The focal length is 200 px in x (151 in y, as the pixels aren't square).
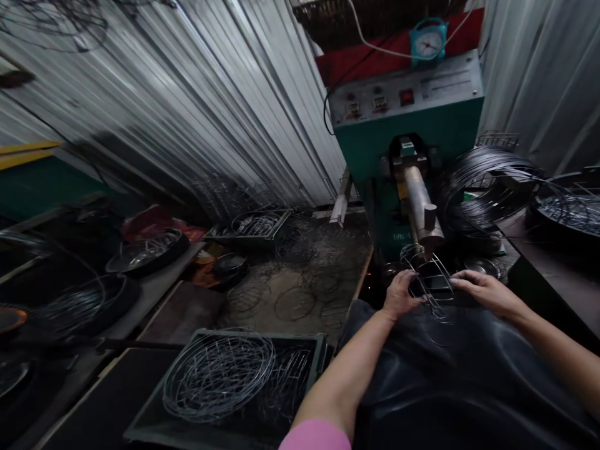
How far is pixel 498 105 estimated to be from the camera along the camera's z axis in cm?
72.3

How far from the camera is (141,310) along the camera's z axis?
1.26 m

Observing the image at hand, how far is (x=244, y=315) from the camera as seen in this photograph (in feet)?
4.40

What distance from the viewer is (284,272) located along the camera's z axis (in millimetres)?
1502

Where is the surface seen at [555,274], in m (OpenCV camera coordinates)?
(0.679, 0.180, 0.358)

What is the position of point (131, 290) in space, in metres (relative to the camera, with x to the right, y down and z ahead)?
(-0.868, 0.477, 1.397)

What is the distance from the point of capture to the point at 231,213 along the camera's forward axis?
168.4 cm

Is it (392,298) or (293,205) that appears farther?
(293,205)

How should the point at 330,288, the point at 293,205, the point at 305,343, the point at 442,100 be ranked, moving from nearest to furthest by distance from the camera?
the point at 442,100 < the point at 305,343 < the point at 330,288 < the point at 293,205

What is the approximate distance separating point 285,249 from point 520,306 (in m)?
1.35

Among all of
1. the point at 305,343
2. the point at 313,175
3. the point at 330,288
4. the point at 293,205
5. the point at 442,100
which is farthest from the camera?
the point at 293,205

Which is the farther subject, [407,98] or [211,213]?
[211,213]

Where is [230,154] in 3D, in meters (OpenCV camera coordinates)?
(-0.403, -0.588, 1.453)

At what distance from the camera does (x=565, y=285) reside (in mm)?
326

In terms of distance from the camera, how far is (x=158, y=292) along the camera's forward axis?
136.1 centimetres

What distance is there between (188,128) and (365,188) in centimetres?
121.8

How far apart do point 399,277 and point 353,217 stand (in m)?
0.91

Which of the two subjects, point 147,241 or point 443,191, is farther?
point 147,241

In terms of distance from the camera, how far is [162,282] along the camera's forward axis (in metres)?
1.43

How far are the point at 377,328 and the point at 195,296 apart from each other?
1300 mm

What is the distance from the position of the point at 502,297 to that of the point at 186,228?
2.14m

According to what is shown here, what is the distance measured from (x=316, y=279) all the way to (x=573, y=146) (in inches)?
73.91

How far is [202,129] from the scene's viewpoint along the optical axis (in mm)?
1349
